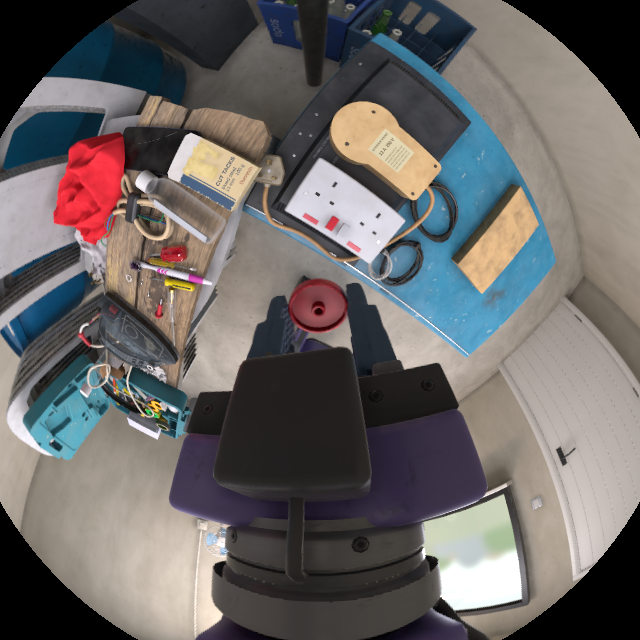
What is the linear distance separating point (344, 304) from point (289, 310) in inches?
1.52

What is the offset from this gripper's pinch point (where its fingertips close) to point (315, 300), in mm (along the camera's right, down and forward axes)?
(-2, -3, -5)

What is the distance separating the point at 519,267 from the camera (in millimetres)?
382

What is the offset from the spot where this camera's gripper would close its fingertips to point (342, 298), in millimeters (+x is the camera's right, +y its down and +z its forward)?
(17, -5, -5)

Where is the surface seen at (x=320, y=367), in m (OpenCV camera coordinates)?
(0.000, 0.011, 0.052)

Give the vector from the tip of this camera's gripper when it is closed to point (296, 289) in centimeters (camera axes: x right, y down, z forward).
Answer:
(-1.4, -1.0, -1.3)

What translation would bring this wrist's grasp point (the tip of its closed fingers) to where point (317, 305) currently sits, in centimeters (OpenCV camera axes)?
(-0.1, 0.0, -1.0)

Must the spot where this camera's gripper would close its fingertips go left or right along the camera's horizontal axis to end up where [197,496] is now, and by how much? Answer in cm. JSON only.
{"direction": "left", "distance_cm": 3.5}

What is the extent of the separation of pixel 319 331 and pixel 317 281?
40 millimetres

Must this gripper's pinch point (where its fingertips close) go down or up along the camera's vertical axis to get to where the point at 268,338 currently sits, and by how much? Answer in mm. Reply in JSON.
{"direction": "down", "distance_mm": 20}

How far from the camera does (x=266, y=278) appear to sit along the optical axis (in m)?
1.008

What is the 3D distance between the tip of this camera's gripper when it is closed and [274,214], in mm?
236

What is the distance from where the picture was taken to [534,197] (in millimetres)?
672

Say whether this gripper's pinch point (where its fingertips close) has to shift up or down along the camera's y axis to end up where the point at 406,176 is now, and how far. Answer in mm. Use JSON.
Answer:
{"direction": "up", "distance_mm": 180}

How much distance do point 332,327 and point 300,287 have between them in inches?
1.56

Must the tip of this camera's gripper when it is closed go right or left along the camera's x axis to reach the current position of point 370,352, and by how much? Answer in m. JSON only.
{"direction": "right", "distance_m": 0.023}

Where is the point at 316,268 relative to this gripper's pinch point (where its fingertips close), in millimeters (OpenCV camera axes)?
(-15, -222, 826)

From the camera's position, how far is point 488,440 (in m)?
1.306

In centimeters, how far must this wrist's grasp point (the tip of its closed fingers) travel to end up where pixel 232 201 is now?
19.7

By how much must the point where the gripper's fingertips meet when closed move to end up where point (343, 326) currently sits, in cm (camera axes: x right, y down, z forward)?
(12.7, 4.5, 102.9)
